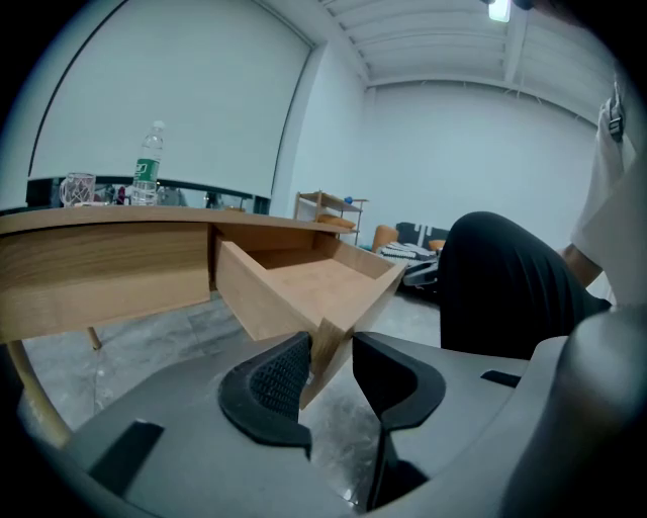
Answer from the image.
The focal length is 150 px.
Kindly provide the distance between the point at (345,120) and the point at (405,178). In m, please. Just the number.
0.98
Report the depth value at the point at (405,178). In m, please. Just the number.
1.56
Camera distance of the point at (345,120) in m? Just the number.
1.39
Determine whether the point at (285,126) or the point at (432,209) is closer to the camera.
point at (285,126)
